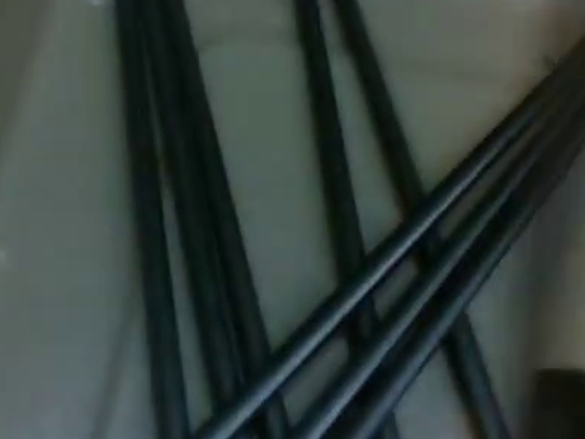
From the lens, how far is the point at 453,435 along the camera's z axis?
0.254 metres

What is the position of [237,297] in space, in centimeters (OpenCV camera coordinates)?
(-1.0, 1.5, 25.8)

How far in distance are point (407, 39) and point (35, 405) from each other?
107 mm

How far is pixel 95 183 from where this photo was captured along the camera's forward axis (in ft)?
0.881

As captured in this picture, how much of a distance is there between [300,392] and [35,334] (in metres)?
0.051

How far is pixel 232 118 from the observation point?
27.6 cm

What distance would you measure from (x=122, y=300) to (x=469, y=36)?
92mm

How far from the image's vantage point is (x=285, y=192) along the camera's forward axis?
27.1 cm

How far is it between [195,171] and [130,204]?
1.4 centimetres

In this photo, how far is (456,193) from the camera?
26.8cm

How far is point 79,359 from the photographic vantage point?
0.837ft

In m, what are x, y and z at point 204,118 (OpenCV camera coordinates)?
(-0.018, -0.020, 0.272)

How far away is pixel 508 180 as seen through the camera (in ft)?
0.883

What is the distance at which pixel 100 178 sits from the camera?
10.60 inches

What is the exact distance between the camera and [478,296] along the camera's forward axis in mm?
264

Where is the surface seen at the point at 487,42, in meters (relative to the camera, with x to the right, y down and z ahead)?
(0.041, -0.037, 0.286)

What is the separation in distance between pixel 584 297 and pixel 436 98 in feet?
0.162
